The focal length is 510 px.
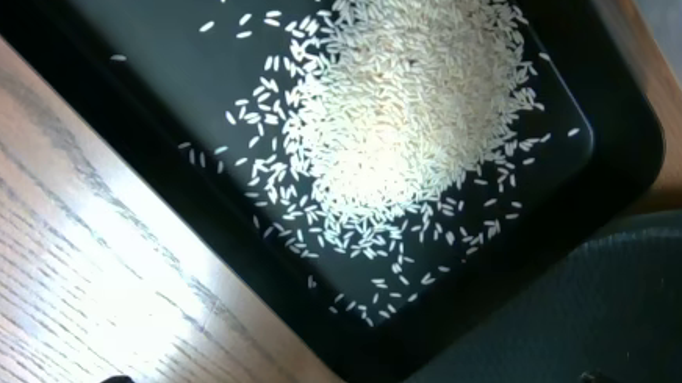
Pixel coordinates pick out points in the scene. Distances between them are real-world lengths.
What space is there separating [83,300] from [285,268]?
0.337 ft

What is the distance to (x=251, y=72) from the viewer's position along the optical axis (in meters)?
0.24

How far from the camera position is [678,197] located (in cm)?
28.3

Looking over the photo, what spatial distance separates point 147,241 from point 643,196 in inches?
10.59

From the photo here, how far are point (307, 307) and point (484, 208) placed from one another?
0.11m

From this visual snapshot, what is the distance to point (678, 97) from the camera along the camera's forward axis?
26.8 cm

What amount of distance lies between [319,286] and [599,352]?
177mm

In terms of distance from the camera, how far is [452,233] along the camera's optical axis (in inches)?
10.62

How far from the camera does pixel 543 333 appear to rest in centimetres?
28.9

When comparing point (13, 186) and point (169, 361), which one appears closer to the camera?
point (13, 186)

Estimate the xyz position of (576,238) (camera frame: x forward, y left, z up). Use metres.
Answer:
(0.262, -0.124, -0.025)

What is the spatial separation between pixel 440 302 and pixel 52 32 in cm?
22.5

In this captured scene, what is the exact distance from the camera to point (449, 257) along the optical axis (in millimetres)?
273

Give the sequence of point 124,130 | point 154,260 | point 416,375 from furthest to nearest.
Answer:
point 416,375 > point 154,260 > point 124,130

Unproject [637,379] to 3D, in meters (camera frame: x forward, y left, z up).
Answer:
(0.304, -0.187, -0.118)

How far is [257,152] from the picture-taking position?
249 millimetres

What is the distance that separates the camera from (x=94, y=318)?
0.26 metres

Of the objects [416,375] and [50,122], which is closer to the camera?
[50,122]

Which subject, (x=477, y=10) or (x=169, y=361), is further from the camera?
(x=169, y=361)

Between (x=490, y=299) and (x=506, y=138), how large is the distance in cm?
8.6

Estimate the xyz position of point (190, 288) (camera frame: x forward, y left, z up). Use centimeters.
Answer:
(26.3, 7.8, -5.0)

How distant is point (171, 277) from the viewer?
26.0cm

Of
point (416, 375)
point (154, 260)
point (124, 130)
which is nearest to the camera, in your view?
point (124, 130)
